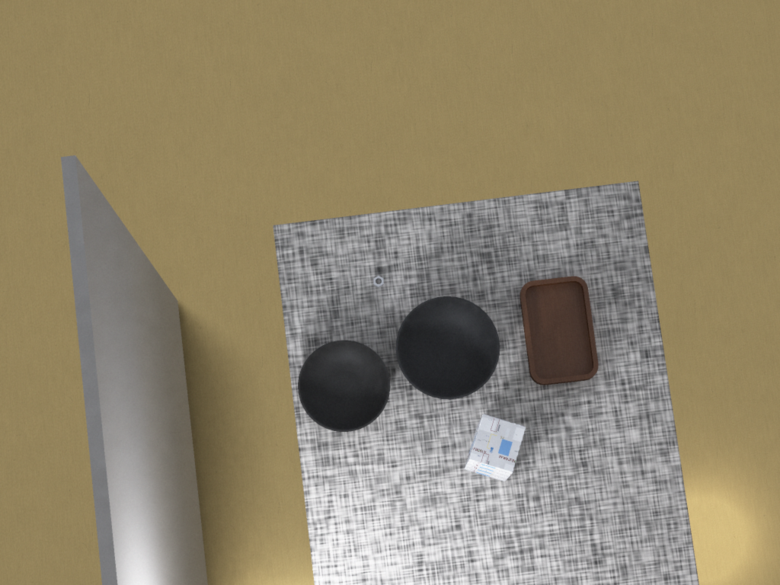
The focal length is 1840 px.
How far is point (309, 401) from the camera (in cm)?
297.6
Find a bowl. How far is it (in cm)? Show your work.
Location: (447, 347)
Edges: (396, 347), (499, 347)
Size in the image = 499 - 396 = 103 px
Real size ≈ 16.6 cm
Depth = focal length · real size / size in the image = 1840 · 16.6 / 103 = 296.5 cm
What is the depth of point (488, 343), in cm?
298.7
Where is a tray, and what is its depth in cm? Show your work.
Location: (558, 330)
Edges: (552, 279), (565, 382)
Size in the image = √((565 - 552)² + (382 - 279)²) = 104 px
Real size ≈ 17.2 cm
Depth = focal length · real size / size in the image = 1840 · 17.2 / 104 = 304.3 cm
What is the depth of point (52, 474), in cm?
362.9
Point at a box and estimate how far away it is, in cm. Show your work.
Location: (495, 448)
Edges: (472, 441), (517, 454)
Size in the image = √((517 - 472)² + (454 - 441)²) = 47 px
Real size ≈ 7.1 cm
Depth = focal length · real size / size in the image = 1840 · 7.1 / 47 = 278.0 cm
